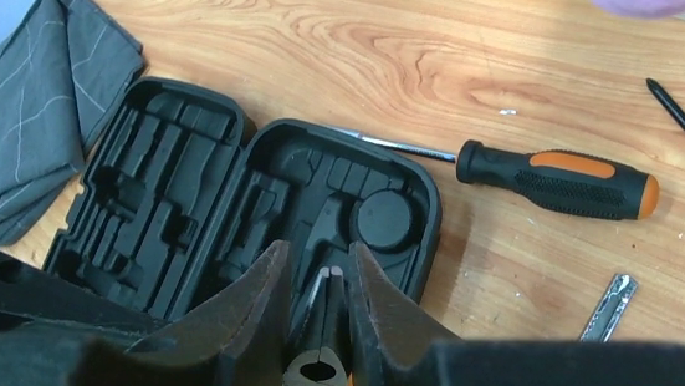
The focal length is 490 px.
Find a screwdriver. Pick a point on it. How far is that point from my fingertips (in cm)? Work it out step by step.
Where the fingertips would meet: at (319, 254), depth ~ 14.9 cm
Screwdriver: at (566, 182), depth ~ 23.4 cm
Forward = object depth - fingertip depth = 23.4 - 14.9 = 8.5 cm
Right of the fingertips ~ 11.6 cm
Down from the fingertips ~ -2.4 cm
Total distance = sqrt(forward**2 + right**2 + down**2) = sqrt(8.5**2 + 11.6**2 + (-2.4)**2) = 14.6 cm
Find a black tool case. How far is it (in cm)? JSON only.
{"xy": [190, 191], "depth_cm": 36.5}
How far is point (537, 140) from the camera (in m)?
0.27
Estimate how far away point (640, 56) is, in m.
0.26
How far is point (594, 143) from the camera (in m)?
0.26
